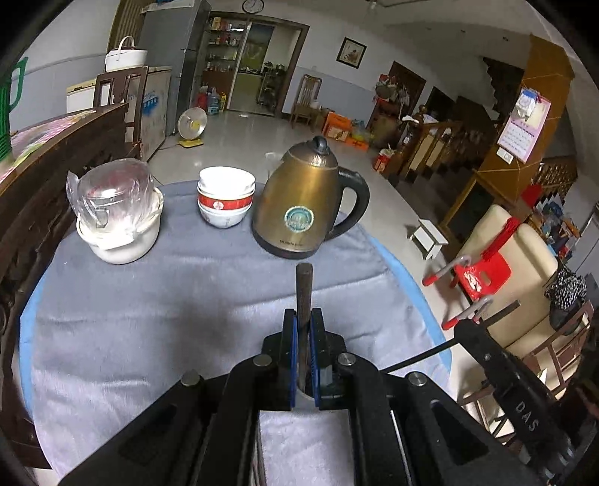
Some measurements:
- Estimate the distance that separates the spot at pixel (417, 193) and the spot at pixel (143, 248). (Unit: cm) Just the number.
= 304.9
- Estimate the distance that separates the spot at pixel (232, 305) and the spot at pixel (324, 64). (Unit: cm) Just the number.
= 468.1
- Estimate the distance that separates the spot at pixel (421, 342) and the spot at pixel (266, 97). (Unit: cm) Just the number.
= 494.8
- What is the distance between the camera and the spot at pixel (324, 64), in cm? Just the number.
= 316.8
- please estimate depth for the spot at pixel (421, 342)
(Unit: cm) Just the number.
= 40.5
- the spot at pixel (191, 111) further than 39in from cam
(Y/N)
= Y.
